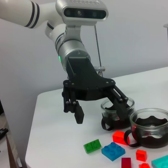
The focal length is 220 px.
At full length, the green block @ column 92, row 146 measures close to 0.03 meters.
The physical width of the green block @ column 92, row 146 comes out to 0.02 meters.
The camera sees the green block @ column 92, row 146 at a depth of 0.42 meters.
